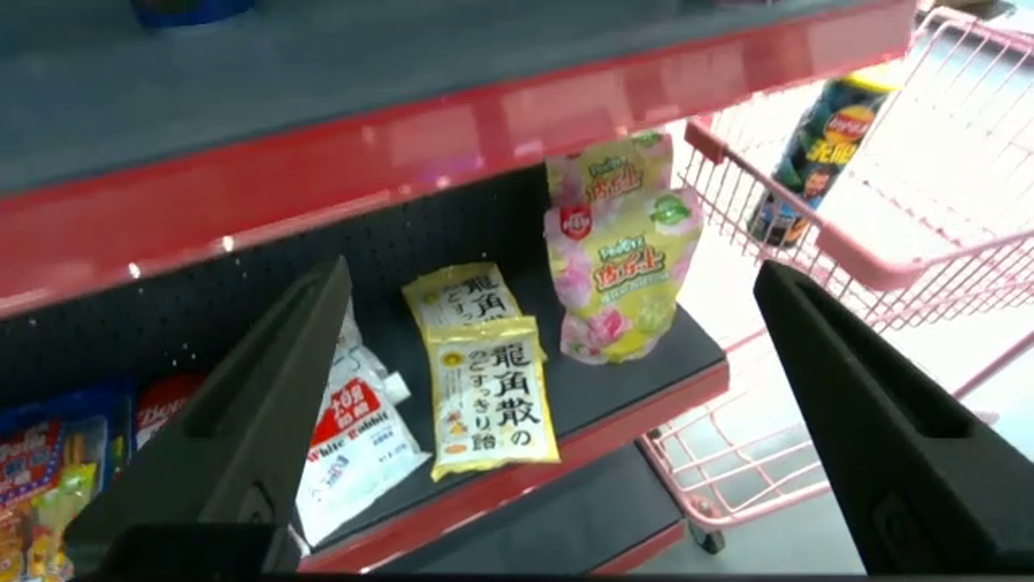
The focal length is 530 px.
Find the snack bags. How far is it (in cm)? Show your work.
Pixel: (491, 396)
Edge pixels: (433, 404), (543, 387)
Size in pixels = √((543 − 433)² + (404 − 387)²) = 111 px
True size ≈ 12.2 cm
Depth = focal length × true size / size in pixels = 530 × 12.2 / 111 = 58.3 cm
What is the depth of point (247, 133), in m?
0.216
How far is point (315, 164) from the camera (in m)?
0.226
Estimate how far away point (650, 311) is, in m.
0.611
